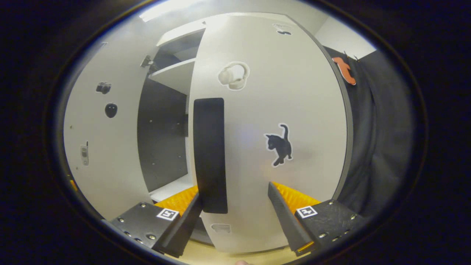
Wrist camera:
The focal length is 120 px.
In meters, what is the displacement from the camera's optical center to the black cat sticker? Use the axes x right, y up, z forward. (0.054, -0.013, 0.137)
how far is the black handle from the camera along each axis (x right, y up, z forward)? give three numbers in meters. (-0.025, -0.021, 0.109)
